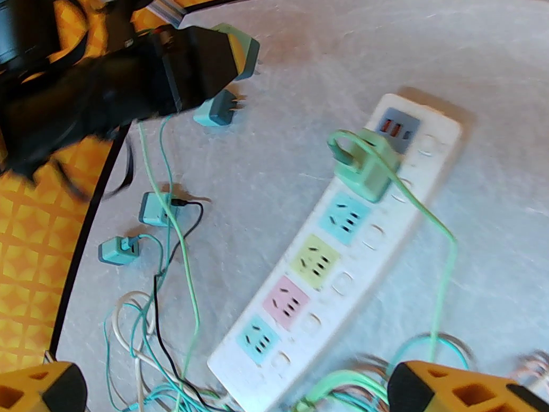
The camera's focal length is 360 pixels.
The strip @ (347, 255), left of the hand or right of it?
right

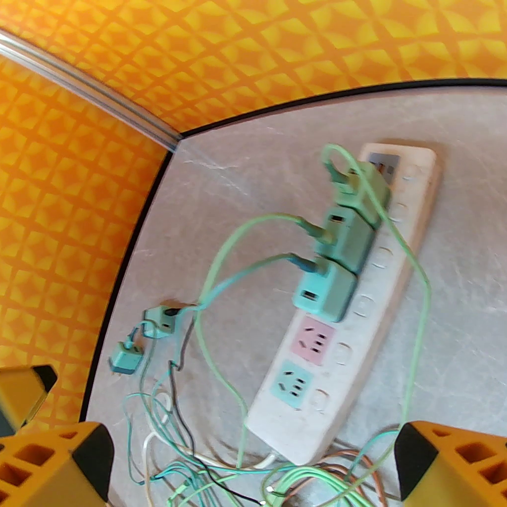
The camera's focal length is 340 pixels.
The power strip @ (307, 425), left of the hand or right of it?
right

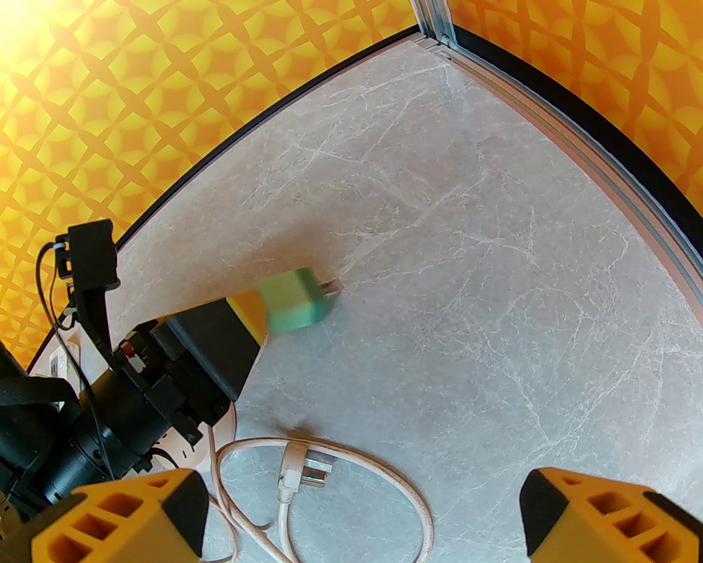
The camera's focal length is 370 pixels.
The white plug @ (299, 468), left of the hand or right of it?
left

